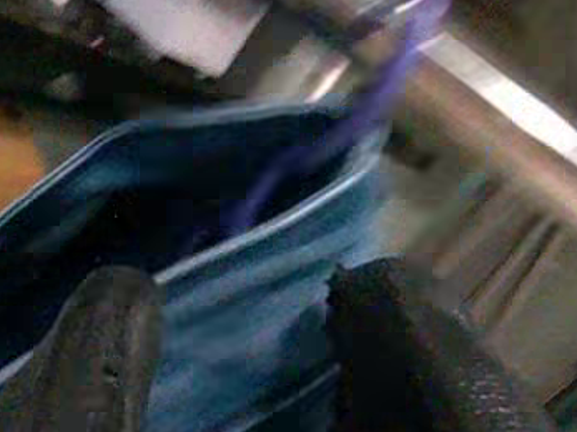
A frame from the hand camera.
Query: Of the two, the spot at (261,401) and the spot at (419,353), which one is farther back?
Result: The spot at (261,401).
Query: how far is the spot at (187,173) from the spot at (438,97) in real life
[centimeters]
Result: 6.1 centimetres.
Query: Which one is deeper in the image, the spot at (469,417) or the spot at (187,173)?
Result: The spot at (187,173).
